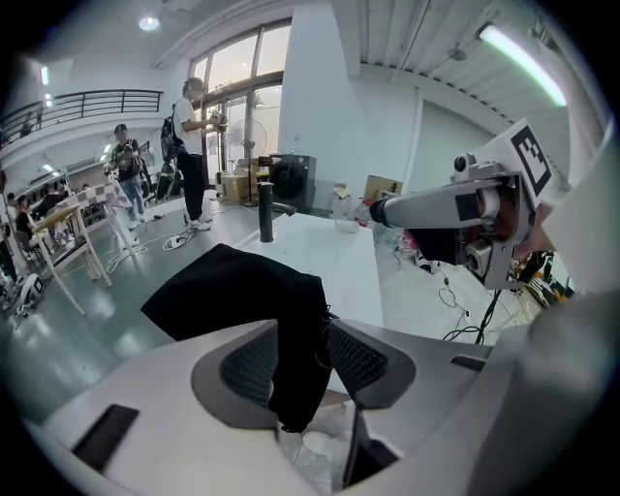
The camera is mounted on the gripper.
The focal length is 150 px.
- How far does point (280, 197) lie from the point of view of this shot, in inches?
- 83.2 in
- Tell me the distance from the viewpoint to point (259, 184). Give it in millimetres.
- 364 mm
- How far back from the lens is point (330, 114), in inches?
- 76.1 in
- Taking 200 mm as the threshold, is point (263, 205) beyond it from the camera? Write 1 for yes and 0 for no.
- 1
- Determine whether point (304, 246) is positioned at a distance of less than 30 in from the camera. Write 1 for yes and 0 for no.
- 1
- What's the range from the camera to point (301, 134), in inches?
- 87.5 in
